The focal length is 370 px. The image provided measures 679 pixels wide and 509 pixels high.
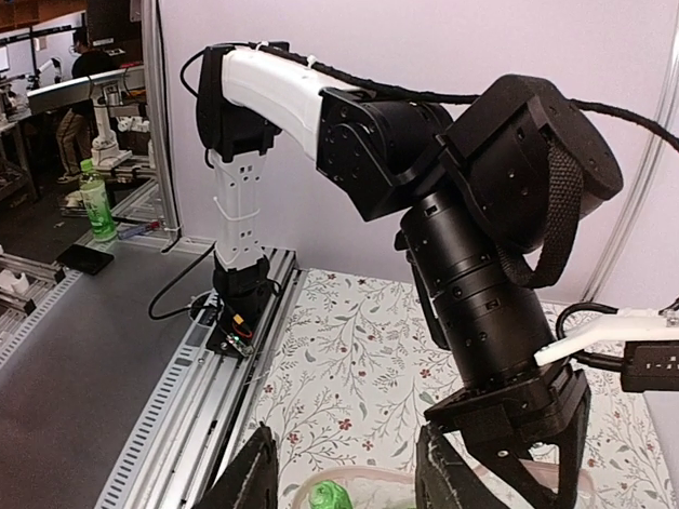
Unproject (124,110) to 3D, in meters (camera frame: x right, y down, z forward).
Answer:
(-0.542, -0.361, 0.772)

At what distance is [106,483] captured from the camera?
35.8cm

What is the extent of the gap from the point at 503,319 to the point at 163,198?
0.79 m

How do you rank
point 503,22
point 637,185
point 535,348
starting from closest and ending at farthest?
point 535,348 → point 503,22 → point 637,185

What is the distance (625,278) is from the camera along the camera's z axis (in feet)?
2.12

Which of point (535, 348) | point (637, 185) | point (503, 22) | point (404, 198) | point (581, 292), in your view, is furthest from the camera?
point (581, 292)

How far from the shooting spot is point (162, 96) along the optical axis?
638 mm

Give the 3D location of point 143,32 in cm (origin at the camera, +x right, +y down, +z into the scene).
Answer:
(-38.4, -43.2, 55.9)

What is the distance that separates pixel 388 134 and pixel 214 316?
1.802 feet

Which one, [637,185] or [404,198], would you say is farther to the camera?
[637,185]

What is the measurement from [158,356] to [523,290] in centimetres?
57.3

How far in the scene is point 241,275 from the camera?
0.54 m

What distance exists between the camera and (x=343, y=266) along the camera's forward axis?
2.746ft

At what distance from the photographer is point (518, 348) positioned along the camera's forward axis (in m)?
0.16

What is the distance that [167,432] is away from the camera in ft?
1.45

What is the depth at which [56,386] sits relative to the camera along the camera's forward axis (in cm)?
46.2

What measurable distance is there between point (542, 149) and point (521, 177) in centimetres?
1.5

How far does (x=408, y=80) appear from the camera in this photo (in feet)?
1.90

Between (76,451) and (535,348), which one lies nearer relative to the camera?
(535,348)

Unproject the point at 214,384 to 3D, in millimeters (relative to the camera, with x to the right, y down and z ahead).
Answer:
(-193, 201, 524)

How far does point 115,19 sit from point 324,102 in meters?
0.78

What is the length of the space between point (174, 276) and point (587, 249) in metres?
0.92
